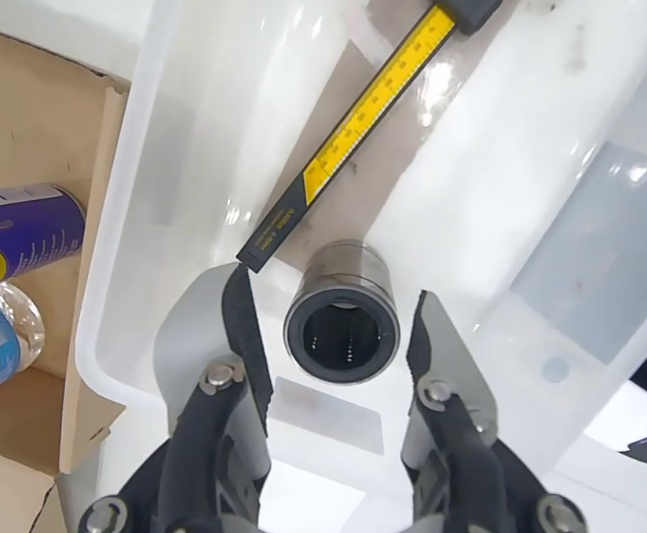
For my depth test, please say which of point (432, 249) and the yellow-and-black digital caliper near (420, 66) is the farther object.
point (432, 249)
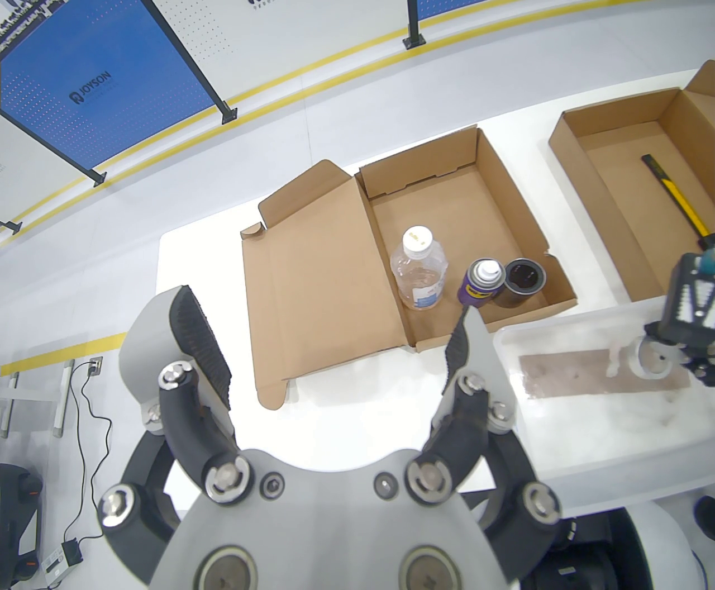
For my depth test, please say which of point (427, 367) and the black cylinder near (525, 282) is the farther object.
point (427, 367)
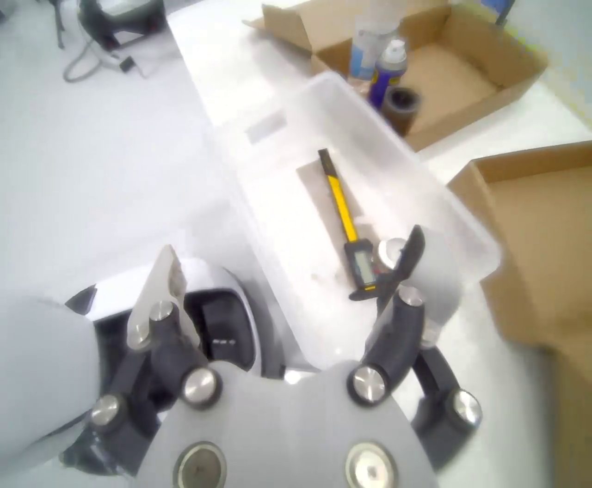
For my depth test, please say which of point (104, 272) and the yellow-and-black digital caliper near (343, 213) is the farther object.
point (104, 272)
